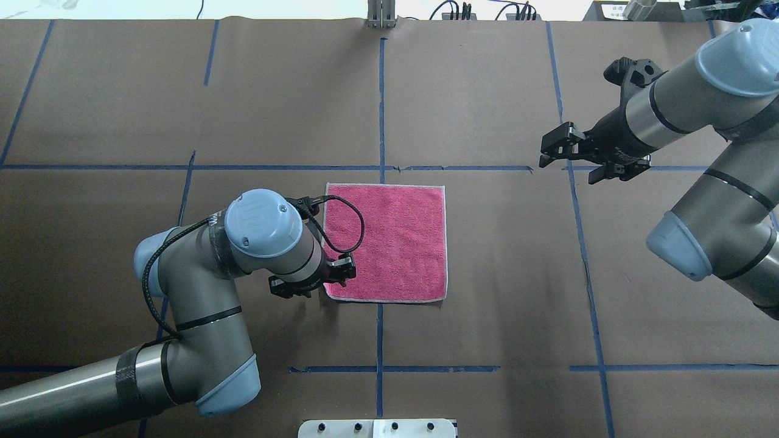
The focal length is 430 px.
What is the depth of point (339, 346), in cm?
76.7
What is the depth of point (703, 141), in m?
0.931
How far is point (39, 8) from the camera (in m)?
1.176
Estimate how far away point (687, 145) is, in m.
0.924
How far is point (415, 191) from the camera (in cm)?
87.7
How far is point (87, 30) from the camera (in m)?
1.024
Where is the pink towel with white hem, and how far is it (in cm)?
(400, 255), 82.9 cm
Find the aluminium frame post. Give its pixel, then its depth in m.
(381, 13), 0.989 m
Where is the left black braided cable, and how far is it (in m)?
(158, 325), 0.781 m
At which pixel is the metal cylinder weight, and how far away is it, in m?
(636, 10), 1.079 m
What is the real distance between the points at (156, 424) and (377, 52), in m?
0.874
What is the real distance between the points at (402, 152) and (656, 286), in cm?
56.2
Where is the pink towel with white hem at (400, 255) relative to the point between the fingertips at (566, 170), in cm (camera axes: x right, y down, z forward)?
-27.1, 15.2, 12.4
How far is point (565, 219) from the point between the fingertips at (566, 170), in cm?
18.5
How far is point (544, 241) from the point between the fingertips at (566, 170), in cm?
18.9
